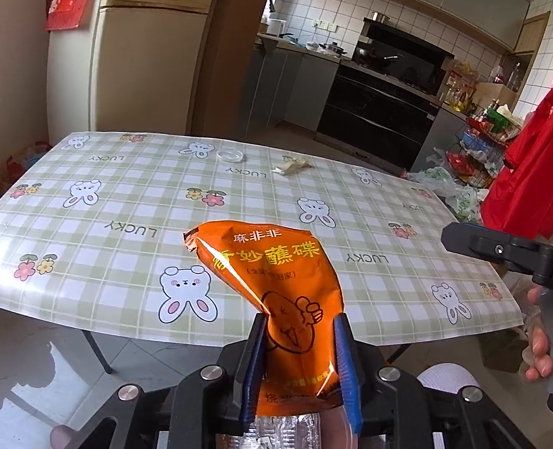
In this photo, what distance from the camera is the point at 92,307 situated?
0.954ft

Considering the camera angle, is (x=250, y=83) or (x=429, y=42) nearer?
(x=250, y=83)

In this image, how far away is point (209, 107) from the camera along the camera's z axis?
45.93 inches

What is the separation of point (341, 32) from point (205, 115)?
2.089m

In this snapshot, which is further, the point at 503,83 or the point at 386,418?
the point at 503,83

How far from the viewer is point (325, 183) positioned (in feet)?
2.272

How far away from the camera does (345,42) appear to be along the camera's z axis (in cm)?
235.6

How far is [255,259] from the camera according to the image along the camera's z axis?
0.446 feet

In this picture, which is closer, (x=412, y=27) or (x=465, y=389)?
(x=465, y=389)

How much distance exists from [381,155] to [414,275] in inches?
81.59

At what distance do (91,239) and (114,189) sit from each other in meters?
0.144

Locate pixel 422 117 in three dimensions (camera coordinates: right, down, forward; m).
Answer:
(1.183, -0.917, 1.993)

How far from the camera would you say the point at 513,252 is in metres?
0.112

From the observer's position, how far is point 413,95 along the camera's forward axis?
193.3cm

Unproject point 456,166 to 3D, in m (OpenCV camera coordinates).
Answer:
(1.195, -0.421, 1.585)

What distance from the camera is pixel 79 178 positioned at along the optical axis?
48.8cm

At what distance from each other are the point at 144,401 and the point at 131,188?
0.512 meters

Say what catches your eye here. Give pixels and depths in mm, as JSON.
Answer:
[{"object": "orange snack bag", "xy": [278, 283], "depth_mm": 129}]
